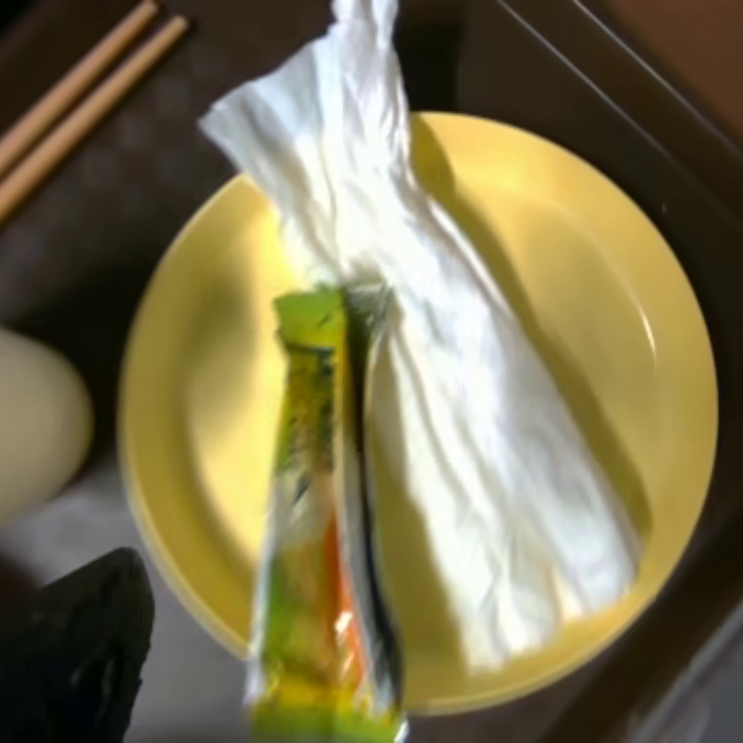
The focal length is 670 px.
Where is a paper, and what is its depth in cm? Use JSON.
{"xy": [529, 527], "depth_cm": 20.9}
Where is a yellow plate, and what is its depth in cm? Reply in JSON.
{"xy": [570, 244], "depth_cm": 22.7}
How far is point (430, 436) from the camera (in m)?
0.21
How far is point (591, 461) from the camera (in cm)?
21.1
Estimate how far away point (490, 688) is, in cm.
20.8
